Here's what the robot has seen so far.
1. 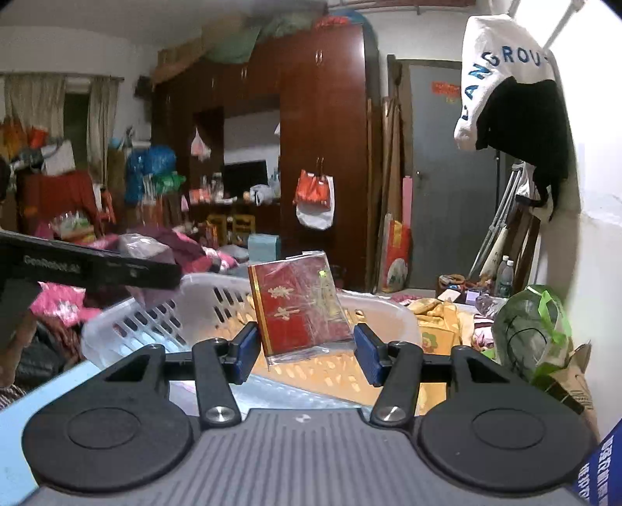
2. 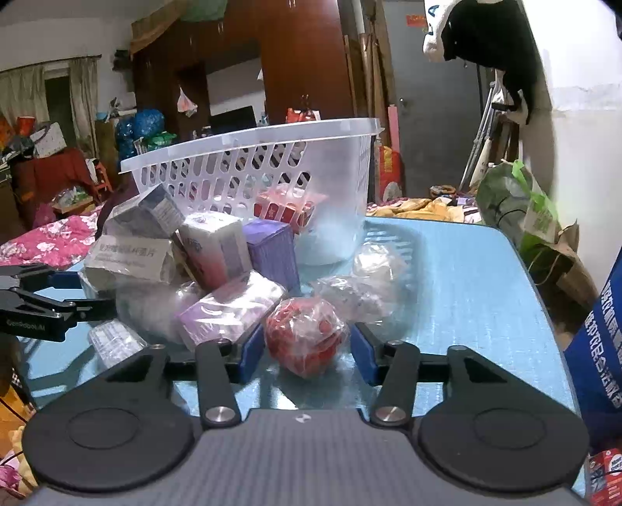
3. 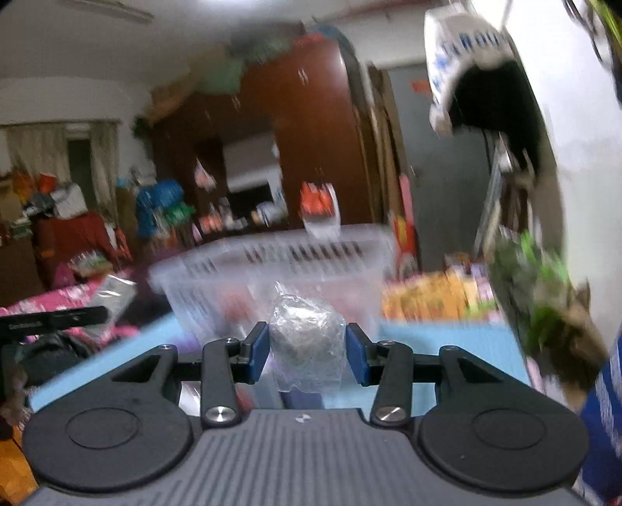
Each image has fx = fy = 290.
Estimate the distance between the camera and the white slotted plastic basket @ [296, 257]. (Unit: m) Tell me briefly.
Maybe 0.44 meters.
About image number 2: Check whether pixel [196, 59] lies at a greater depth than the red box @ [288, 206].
Yep.
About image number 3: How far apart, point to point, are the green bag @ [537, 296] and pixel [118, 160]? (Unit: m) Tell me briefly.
About 4.39 meters, straight-line.
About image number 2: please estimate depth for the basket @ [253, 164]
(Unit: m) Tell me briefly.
It's about 0.22 meters away.
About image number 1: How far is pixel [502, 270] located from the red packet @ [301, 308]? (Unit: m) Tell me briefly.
That's roughly 1.42 meters.
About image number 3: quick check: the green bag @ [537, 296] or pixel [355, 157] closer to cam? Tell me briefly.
The closer one is the green bag @ [537, 296].
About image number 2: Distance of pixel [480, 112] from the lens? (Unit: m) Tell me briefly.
It's 1.98 meters away.
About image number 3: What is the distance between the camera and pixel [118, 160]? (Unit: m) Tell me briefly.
Depth: 3.19 meters.
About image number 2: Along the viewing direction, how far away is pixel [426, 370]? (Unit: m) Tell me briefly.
Somewhere near 0.08 meters.
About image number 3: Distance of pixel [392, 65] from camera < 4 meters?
Yep.
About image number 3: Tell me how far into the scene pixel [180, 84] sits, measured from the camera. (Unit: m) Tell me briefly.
Roughly 2.90 meters from the viewpoint.
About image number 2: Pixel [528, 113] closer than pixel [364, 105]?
Yep.
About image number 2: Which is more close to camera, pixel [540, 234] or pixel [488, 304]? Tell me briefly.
The closer one is pixel [488, 304].
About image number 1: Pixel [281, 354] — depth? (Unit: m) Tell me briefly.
Roughly 0.12 meters.
